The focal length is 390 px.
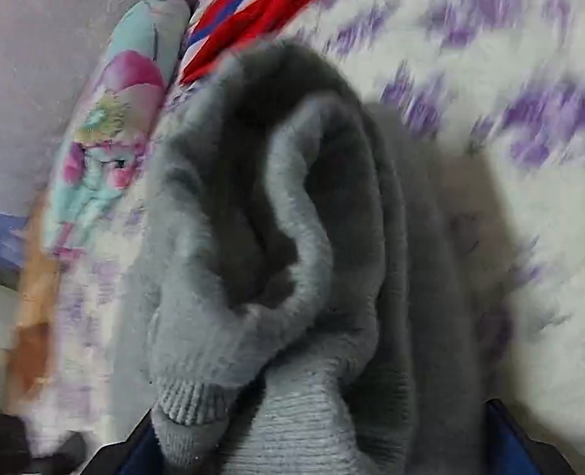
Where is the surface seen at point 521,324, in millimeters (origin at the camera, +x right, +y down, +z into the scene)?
(66, 23, 98)

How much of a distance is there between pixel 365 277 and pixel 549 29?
14.2 centimetres

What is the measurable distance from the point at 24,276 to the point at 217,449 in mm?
1004

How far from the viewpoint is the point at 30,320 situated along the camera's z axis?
70.2 centimetres

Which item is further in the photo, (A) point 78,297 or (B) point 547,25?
(A) point 78,297

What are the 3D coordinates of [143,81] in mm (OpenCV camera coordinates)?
(-217, -232, 511)

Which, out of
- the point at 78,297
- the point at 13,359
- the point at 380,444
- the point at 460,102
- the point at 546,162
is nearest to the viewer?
the point at 380,444

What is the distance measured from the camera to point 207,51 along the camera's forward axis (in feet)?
1.268

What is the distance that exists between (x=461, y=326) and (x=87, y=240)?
0.697 m

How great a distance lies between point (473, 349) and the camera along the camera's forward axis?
99 millimetres

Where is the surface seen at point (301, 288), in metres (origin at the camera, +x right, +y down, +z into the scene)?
(0.002, 0.010, 0.076)

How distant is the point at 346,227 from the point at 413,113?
0.096m

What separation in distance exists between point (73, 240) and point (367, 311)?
0.723 meters

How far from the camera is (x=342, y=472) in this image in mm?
64

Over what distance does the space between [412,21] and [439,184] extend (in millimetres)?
120

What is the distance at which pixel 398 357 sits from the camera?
8.5 cm

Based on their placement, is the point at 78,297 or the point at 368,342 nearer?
the point at 368,342

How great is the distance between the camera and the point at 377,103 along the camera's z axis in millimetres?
186

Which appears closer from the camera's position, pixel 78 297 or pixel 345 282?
pixel 345 282

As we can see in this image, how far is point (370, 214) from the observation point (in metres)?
0.097

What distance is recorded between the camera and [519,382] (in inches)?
3.59

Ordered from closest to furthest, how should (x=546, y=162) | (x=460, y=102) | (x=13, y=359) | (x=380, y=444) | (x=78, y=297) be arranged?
(x=380, y=444)
(x=546, y=162)
(x=460, y=102)
(x=78, y=297)
(x=13, y=359)

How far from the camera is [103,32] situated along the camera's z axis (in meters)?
0.703
